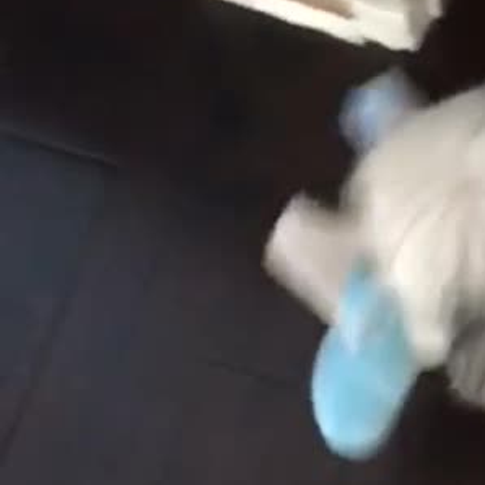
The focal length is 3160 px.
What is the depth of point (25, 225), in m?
2.226
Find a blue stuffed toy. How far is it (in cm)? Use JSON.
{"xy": [363, 313], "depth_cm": 178.8}
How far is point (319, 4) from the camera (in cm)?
223.0
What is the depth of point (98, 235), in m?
2.217
